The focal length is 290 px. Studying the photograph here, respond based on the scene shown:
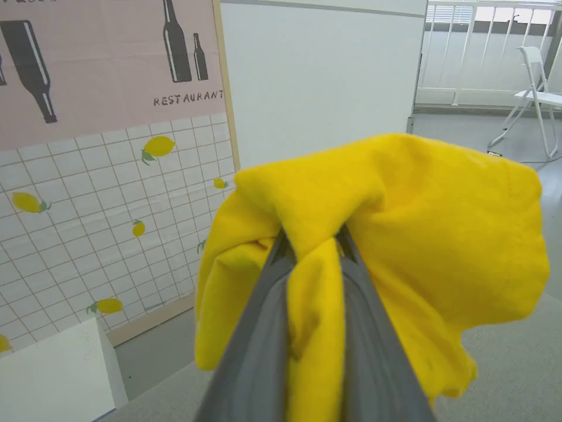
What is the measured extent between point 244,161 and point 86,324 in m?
0.663

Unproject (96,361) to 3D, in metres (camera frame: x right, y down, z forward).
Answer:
(-0.422, 0.345, 0.688)

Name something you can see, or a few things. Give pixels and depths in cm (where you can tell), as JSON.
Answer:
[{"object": "folding chair", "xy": [539, 94]}, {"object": "white box", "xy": [56, 375], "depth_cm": 66.5}, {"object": "garment", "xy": [427, 234]}]

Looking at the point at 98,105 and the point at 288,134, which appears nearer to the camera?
the point at 98,105

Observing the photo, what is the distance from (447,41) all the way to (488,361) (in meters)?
3.617

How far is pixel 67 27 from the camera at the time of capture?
0.525 meters

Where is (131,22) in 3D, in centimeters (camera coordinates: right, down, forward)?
(-30.1, -37.9, 57.7)

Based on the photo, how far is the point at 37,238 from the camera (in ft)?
2.107

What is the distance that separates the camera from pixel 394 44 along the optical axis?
4.290ft

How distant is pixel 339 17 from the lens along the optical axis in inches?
42.02

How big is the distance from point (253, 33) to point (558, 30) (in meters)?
3.642

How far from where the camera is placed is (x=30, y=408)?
1.987 feet

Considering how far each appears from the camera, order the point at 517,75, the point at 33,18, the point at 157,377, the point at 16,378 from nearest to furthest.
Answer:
the point at 33,18
the point at 16,378
the point at 157,377
the point at 517,75

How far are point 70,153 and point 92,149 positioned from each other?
4.0 cm

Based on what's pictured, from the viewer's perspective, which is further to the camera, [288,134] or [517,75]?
[517,75]

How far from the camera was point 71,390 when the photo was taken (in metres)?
0.634

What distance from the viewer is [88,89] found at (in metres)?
0.586

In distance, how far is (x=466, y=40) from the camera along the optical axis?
9.461ft
